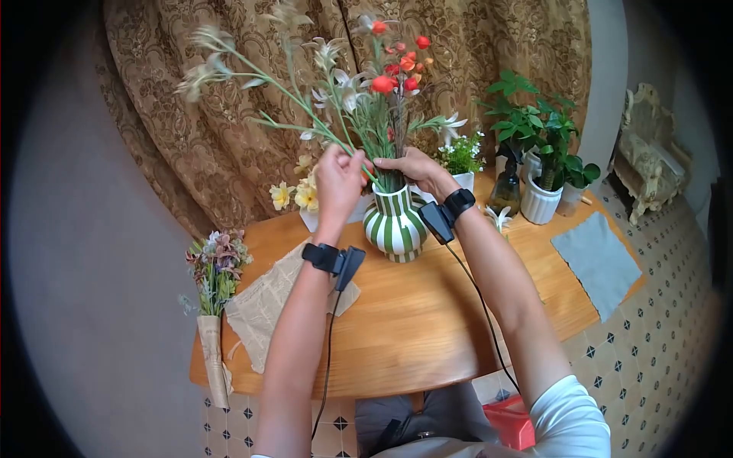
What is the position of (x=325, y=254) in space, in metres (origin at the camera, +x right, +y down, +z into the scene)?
(-0.059, 0.025, 0.322)

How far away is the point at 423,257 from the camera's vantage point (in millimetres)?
566

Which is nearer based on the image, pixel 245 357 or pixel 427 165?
pixel 427 165

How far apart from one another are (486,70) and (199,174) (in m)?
1.337

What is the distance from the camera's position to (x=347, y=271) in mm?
351

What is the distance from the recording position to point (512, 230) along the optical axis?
0.545 m

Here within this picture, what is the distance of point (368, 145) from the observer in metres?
0.426

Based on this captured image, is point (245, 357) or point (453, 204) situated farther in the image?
point (245, 357)

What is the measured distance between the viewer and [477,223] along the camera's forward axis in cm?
33.0

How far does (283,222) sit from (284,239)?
0.238 ft

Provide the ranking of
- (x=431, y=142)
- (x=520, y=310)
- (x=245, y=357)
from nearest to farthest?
(x=520, y=310), (x=245, y=357), (x=431, y=142)

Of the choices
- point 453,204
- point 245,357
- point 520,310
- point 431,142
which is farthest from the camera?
point 431,142

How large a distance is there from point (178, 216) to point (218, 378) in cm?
93.1

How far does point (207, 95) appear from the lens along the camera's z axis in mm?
606

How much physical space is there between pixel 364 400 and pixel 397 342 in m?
0.293

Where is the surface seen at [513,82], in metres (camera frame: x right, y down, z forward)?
(0.364, -0.386, 0.407)

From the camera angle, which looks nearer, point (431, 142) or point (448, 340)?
point (448, 340)

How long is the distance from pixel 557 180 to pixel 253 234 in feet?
3.121

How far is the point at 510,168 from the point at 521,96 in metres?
0.479

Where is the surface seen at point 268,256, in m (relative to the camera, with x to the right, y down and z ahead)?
(-0.317, 0.063, 0.703)

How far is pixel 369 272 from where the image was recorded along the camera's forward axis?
568 millimetres

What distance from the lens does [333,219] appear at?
0.330 meters

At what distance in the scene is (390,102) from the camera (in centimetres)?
39.3
